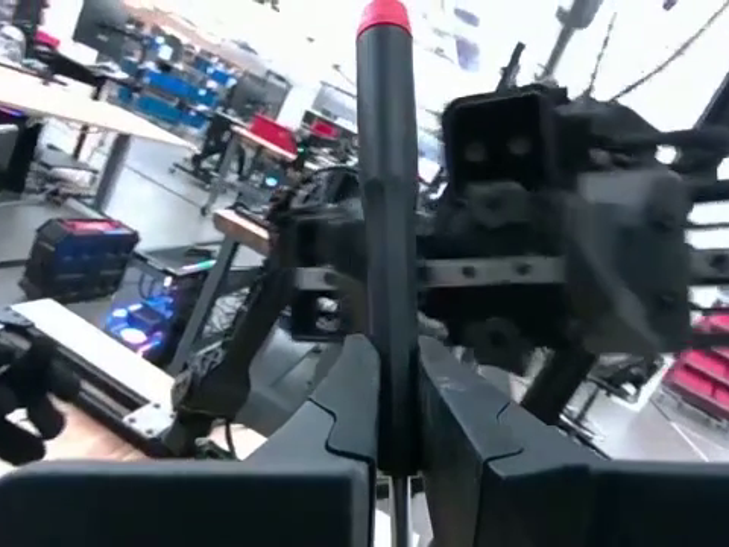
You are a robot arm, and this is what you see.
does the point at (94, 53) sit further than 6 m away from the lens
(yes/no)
No

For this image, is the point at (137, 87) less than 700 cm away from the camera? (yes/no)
Yes

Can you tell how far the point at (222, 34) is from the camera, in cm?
483.7 cm

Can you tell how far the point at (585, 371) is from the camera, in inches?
20.3 in

